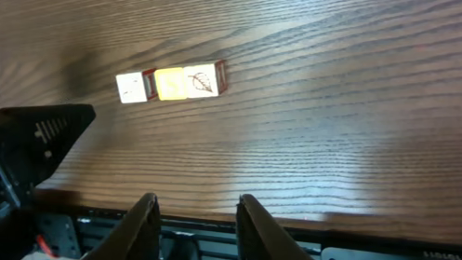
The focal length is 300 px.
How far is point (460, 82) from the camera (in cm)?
22.6
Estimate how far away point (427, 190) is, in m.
0.252
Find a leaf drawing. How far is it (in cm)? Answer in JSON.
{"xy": [202, 85], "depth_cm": 27.4}
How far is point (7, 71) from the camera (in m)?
0.411
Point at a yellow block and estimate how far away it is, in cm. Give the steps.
Position in the image: (171, 75)
Edge pixels: (168, 68), (172, 99)
Apparent size = √((172 − 168)² + (99 − 68)²) = 31 px
True size ≈ 3.0 cm
Distance from the camera = focal length × true size / apparent size = 300 × 3.0 / 31 = 29.0 cm
